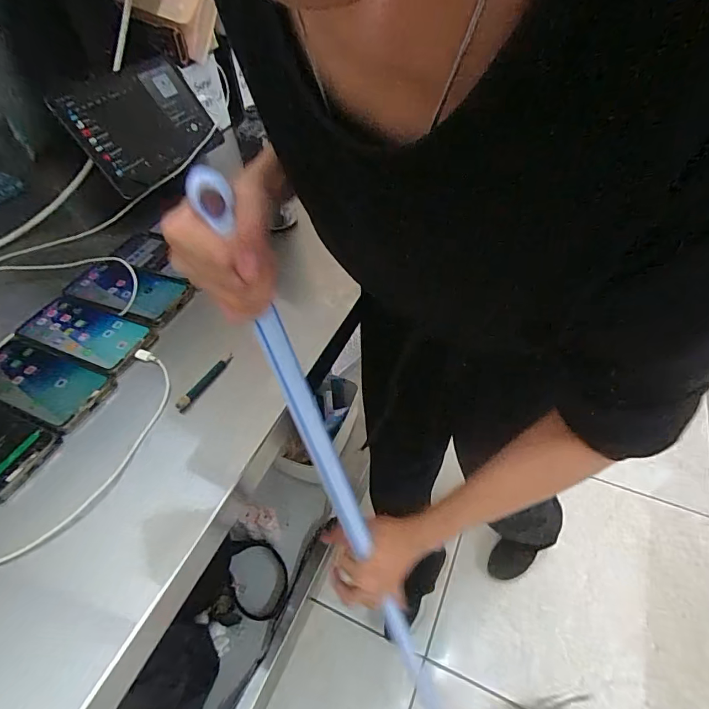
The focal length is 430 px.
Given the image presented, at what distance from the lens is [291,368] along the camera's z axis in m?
0.331

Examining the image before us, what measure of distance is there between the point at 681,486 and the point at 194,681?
51.44 inches

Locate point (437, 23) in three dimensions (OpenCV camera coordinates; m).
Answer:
(0.030, -0.122, 0.159)

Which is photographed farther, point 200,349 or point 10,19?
point 10,19

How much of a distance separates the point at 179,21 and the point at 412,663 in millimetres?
1386

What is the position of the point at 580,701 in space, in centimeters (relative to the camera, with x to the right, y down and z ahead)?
(47.6, 73.2, 91.4)

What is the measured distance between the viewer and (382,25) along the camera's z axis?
0.573 ft

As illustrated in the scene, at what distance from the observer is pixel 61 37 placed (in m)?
0.743

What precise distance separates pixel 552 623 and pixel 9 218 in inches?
55.90

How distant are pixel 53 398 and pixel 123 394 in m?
0.069

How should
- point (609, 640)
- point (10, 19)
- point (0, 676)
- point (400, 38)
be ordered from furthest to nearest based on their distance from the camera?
1. point (609, 640)
2. point (10, 19)
3. point (0, 676)
4. point (400, 38)

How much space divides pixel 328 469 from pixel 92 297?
427mm

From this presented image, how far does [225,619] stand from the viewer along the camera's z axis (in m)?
0.864

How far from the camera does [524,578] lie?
1066 millimetres

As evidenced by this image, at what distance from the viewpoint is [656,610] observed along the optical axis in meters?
1.029

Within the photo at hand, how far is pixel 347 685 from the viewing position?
0.971 meters

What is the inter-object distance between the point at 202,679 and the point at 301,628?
27.1 centimetres

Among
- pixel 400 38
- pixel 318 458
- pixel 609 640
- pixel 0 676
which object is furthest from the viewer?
pixel 609 640

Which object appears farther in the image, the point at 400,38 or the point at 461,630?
the point at 461,630

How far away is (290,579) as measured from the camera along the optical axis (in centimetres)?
93.2

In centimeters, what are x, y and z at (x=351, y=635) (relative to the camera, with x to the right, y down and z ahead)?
(-0.7, 66.7, 102.7)

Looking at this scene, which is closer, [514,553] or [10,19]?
[10,19]

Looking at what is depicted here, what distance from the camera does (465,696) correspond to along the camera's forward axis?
3.033ft
